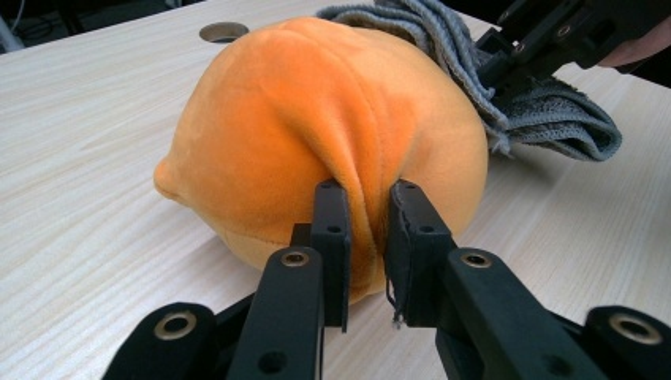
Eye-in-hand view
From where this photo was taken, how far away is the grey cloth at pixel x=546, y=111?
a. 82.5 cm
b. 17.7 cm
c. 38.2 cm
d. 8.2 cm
b.

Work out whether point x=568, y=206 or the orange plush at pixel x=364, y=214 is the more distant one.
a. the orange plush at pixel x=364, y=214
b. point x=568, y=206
b.

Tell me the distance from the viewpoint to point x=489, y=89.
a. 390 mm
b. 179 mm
b.

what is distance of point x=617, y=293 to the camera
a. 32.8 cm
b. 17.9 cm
b.

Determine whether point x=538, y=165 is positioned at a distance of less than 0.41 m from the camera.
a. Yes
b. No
a.

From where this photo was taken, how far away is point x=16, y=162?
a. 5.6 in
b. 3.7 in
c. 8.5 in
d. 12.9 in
c.

